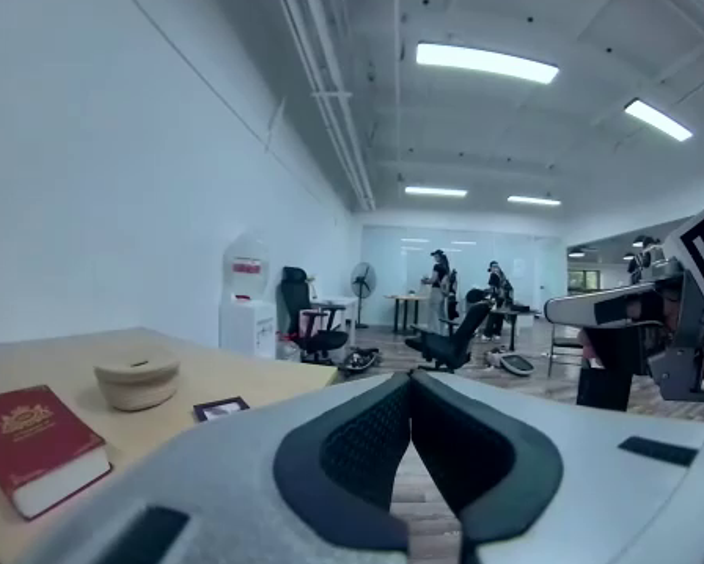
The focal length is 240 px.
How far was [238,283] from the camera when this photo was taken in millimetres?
1662

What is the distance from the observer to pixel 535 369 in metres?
2.382

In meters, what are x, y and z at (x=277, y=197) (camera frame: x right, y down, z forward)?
(-0.762, -0.824, 2.280)

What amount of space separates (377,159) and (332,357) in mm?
3971

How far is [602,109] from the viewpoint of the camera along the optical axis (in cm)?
176.8

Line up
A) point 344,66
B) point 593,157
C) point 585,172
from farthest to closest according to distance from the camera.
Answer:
1. point 585,172
2. point 593,157
3. point 344,66

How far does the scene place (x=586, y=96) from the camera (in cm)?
171.7

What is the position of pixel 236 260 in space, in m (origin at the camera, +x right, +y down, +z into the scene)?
(-0.820, -0.142, 1.654)

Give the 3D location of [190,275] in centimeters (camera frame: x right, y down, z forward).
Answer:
(-97.8, -2.0, 136.2)

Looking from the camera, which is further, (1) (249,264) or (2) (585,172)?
(2) (585,172)

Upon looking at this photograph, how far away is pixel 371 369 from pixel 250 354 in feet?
5.259

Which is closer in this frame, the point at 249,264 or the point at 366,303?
the point at 249,264

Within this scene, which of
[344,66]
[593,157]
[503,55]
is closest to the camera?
[503,55]

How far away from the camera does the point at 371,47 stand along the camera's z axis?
2.119 m

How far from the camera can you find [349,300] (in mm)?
3393

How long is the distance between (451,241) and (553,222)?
259.0 centimetres

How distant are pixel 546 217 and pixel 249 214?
585.6 centimetres

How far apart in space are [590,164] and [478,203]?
2890 millimetres

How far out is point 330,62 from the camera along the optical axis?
4.870ft

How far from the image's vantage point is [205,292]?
1.496 m

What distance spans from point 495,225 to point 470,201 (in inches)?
31.21

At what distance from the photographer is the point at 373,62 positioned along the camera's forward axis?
2.354 metres
